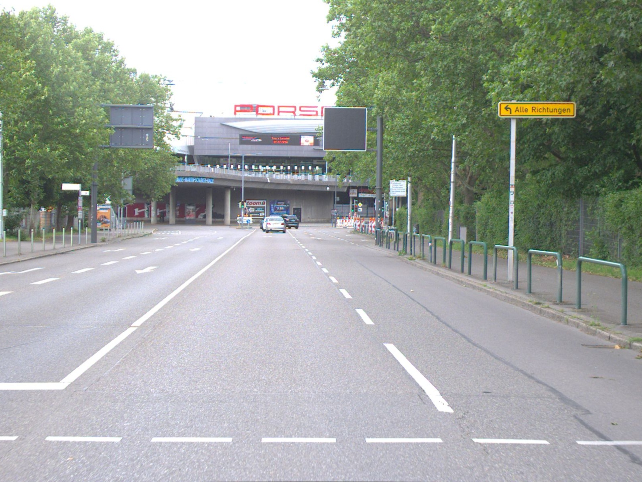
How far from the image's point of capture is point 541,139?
142 ft

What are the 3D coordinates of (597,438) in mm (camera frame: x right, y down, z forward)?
(1976, 1404, 9849)

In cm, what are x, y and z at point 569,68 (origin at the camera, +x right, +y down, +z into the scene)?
(602, -414, 3331)

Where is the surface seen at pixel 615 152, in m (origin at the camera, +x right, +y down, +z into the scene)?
(8.93, -2.68, 41.76)

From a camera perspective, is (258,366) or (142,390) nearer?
(142,390)

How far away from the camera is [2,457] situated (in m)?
8.61

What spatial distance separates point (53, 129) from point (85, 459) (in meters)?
68.8

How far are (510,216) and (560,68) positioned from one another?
25262mm

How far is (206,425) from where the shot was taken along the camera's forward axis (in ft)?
32.7

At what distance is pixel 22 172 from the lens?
71.2 m

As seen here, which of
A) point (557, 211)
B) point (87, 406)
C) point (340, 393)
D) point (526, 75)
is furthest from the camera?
point (557, 211)

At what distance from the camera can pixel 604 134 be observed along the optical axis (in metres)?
44.5

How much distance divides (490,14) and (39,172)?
33010 mm

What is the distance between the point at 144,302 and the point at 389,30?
87.4 ft

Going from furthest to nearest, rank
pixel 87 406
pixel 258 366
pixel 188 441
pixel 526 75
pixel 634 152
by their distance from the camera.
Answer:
pixel 634 152, pixel 526 75, pixel 258 366, pixel 87 406, pixel 188 441

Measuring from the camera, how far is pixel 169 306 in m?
22.5

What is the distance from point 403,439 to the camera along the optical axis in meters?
9.50

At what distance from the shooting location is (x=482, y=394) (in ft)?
39.3

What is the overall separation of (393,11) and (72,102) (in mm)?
27160

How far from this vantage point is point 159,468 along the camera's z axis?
831 cm

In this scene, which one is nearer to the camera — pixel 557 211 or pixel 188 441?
pixel 188 441

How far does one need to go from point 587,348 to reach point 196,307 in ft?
24.9

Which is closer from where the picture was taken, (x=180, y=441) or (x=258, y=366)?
(x=180, y=441)
